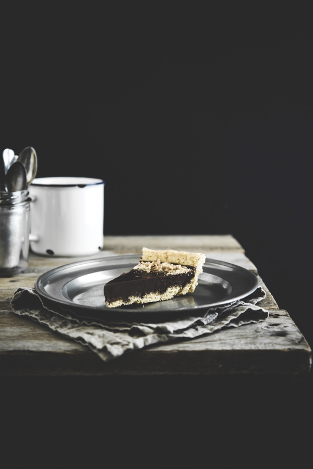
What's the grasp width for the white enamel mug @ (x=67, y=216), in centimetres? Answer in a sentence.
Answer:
The white enamel mug @ (x=67, y=216) is roughly 9.4 centimetres across.
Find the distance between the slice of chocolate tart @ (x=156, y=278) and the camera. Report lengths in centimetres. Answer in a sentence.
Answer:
Measured from the camera, the slice of chocolate tart @ (x=156, y=278) is 71.8 centimetres away.
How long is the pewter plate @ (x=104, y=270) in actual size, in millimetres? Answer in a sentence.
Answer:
In real life, the pewter plate @ (x=104, y=270) is about 234 millimetres long.
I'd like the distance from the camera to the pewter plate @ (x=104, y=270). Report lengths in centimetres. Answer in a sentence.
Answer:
In this image, the depth of the pewter plate @ (x=104, y=270) is roughly 80.8 centimetres.
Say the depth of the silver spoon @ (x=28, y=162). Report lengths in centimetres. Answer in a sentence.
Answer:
Relative to the camera, the silver spoon @ (x=28, y=162) sits at a depth of 88.9 centimetres.
